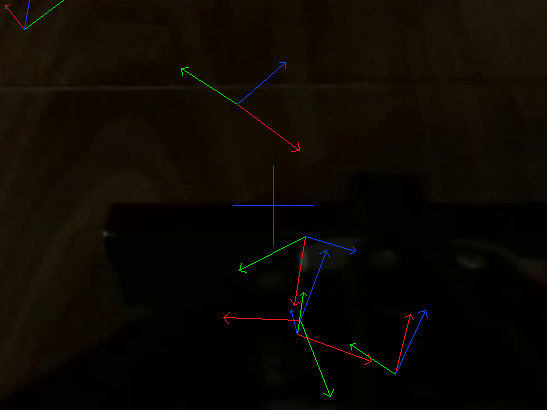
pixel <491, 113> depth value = 0.249 m
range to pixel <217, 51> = 0.275 m
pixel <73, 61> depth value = 0.276 m
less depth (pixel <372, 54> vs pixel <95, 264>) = Pixel <95, 264>
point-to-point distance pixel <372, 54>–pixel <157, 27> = 0.079 m
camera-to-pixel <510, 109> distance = 0.250 m
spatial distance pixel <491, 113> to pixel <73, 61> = 0.143 m
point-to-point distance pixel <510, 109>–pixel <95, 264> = 0.135 m
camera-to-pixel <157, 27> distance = 0.285 m
